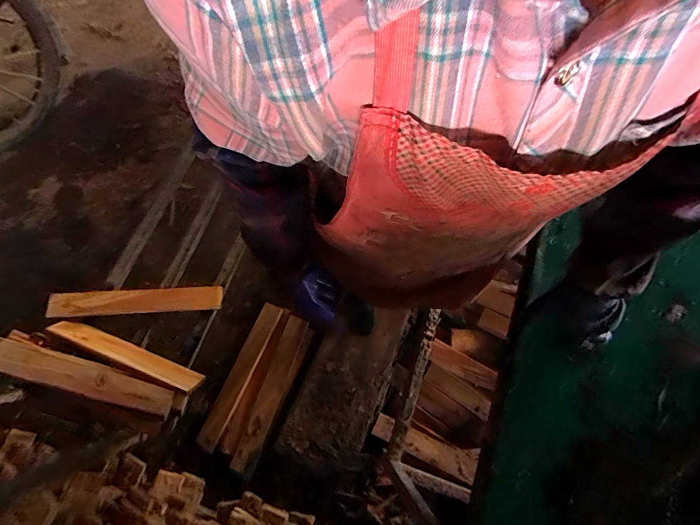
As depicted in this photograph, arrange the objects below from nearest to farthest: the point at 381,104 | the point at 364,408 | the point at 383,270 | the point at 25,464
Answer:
the point at 381,104, the point at 383,270, the point at 25,464, the point at 364,408

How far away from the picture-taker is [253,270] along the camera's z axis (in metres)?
1.473

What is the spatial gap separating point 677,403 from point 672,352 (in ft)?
0.242

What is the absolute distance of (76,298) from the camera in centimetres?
120.4

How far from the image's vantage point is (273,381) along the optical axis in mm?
1295

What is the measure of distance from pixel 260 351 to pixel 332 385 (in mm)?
283

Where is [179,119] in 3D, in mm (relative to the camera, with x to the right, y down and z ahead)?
(-763, -644, 1629)

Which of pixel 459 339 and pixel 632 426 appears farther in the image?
pixel 459 339

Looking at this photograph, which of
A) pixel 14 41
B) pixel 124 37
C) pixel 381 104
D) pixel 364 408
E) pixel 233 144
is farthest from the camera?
pixel 124 37

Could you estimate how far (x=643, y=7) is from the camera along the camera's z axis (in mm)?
133

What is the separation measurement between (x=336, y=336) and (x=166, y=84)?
1413 mm

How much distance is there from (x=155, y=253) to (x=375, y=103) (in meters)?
1.360

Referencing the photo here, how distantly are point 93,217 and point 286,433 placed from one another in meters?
1.154

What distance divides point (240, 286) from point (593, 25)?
1.409 metres

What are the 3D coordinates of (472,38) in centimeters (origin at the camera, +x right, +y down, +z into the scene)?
(6.0, -11.0, 17.4)

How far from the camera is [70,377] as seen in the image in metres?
1.006

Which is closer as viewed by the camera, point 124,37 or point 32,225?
point 32,225

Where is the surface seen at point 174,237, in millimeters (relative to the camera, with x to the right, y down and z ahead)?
(-682, -100, 1427)

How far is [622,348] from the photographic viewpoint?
0.568 metres

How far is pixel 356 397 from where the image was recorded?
4.136ft

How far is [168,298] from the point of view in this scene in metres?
1.222

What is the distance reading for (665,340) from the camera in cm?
57.1
